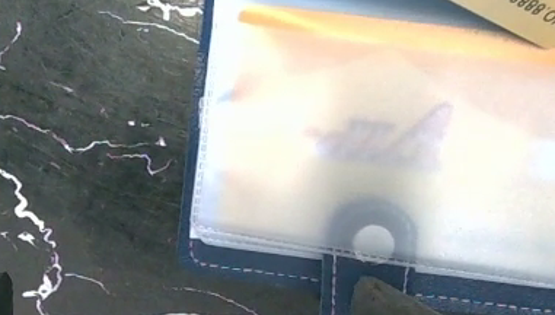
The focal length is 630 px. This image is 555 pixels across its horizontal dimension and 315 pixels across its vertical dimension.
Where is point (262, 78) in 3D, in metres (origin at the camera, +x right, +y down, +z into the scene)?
(-0.004, -0.018, 0.147)

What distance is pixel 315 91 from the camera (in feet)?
0.484

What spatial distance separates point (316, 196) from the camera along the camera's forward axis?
15.0 centimetres

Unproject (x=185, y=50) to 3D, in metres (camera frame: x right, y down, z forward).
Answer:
(-0.023, -0.026, 0.158)

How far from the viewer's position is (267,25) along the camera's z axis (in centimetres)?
14.6

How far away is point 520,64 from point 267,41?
0.055 meters

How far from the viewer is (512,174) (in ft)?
0.497

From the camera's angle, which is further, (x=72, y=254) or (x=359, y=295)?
(x=72, y=254)

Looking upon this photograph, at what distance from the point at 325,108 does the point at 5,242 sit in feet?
0.319

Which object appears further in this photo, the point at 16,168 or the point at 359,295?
the point at 16,168

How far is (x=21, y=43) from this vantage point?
158 mm

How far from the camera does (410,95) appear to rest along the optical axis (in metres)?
0.148

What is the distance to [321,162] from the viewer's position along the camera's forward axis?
14.9 centimetres

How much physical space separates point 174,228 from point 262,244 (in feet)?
0.094

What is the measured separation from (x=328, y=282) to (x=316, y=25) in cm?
6.0

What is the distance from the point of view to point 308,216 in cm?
15.1

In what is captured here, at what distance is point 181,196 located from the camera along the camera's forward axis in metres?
0.166

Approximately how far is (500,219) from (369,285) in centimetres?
3.6

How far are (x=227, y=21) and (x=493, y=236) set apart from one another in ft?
0.260

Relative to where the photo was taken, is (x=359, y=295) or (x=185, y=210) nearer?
(x=359, y=295)

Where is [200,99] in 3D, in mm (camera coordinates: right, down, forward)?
(-20, -14, 160)
